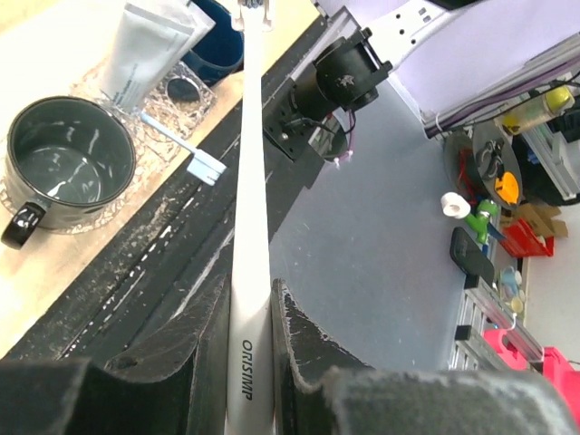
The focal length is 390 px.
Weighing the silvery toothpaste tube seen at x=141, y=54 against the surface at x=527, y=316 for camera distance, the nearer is the silvery toothpaste tube seen at x=141, y=54.
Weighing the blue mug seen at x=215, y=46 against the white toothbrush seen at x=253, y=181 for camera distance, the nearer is the white toothbrush.
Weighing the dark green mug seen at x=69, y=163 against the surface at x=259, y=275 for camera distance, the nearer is the surface at x=259, y=275.
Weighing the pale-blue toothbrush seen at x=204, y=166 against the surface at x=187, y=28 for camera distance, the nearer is the surface at x=187, y=28.
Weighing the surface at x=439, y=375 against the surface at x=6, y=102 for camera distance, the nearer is the surface at x=439, y=375.
